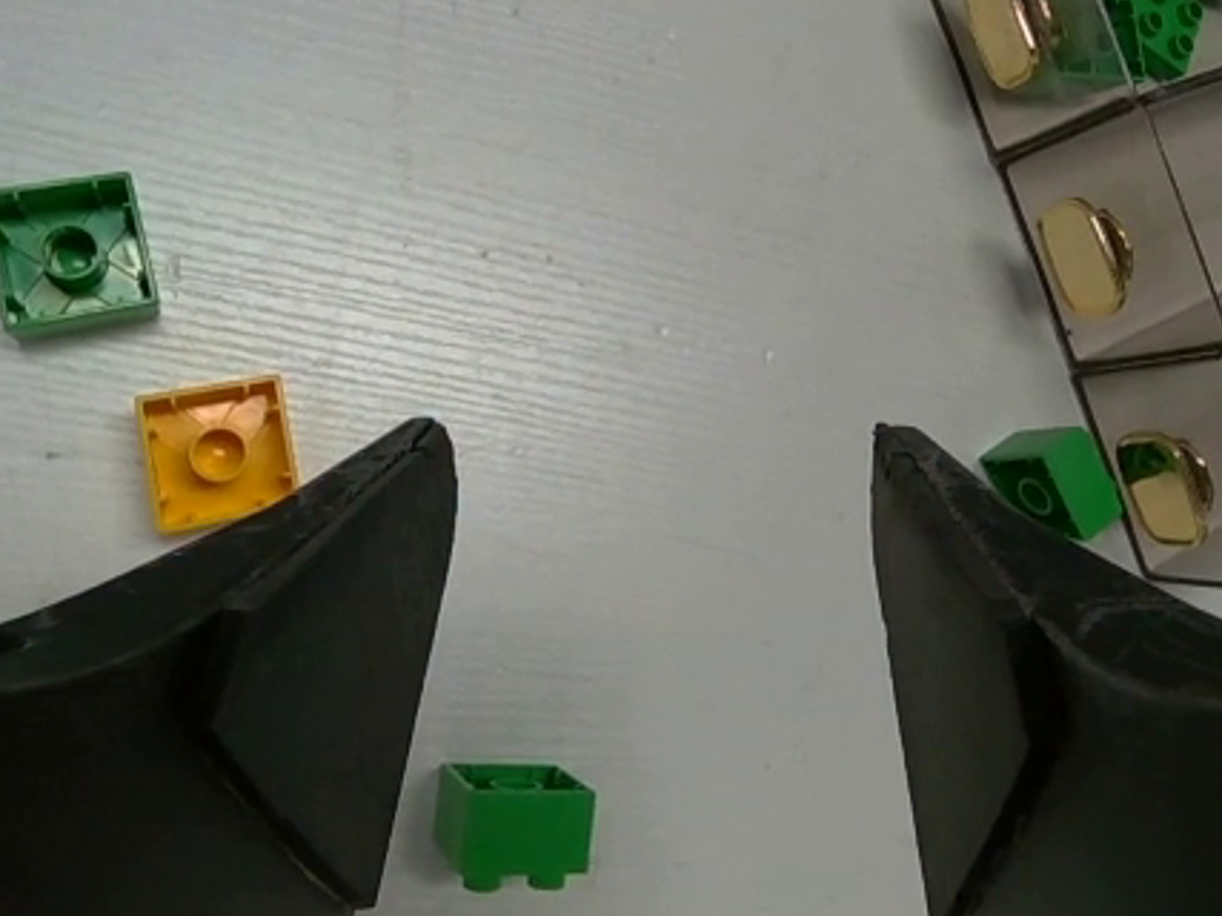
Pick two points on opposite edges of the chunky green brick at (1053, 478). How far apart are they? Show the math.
Actual size: about 3.9 cm
Endpoints: (1022, 431), (1092, 536)
Apparent size = sqrt((1092 - 1022)^2 + (536 - 431)^2) = 126 px
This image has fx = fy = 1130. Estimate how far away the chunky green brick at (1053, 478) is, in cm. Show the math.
Depth = focal length * actual size / apparent size = 1130 * 3.9 / 126 = 35.0 cm
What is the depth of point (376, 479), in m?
0.117
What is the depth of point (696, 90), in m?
0.350
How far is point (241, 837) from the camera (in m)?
0.083
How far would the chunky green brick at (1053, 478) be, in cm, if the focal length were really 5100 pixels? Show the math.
Depth = focal length * actual size / apparent size = 5100 * 3.9 / 126 = 157.9 cm
